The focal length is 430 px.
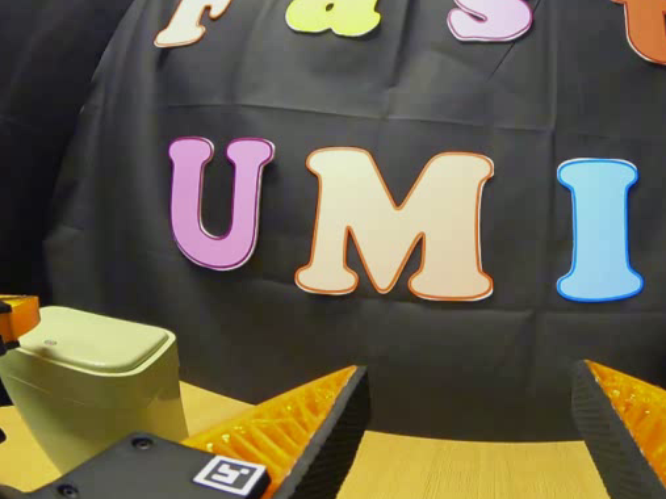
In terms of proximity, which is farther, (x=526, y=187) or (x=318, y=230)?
(x=318, y=230)

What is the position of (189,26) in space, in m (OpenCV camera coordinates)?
(-0.438, -0.622, 0.938)

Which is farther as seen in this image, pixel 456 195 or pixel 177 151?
pixel 177 151

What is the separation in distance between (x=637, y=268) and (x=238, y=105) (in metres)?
0.91

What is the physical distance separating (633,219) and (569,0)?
0.60 m

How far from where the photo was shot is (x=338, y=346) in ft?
2.61

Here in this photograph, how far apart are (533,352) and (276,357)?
19.58 inches

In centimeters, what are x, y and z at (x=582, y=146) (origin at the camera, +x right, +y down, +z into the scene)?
(46.1, -21.3, 65.8)

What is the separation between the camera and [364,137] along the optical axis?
786 mm

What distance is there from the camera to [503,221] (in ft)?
2.30

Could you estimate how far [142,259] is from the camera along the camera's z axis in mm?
948

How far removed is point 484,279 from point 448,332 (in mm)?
130

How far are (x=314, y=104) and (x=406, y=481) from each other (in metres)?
0.82

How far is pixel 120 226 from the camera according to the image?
97.5 cm

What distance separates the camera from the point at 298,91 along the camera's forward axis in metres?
0.83

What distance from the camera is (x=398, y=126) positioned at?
0.77 metres

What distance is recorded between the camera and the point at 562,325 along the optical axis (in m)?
0.66

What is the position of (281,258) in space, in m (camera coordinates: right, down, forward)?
(-0.102, 0.021, 0.830)

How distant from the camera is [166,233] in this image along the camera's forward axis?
92.4 cm

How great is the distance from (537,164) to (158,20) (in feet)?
3.69

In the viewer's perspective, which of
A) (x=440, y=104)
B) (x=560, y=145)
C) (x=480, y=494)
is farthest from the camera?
(x=440, y=104)

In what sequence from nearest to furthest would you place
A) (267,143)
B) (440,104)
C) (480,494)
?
(480,494) → (440,104) → (267,143)

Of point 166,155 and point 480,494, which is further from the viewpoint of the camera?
point 166,155
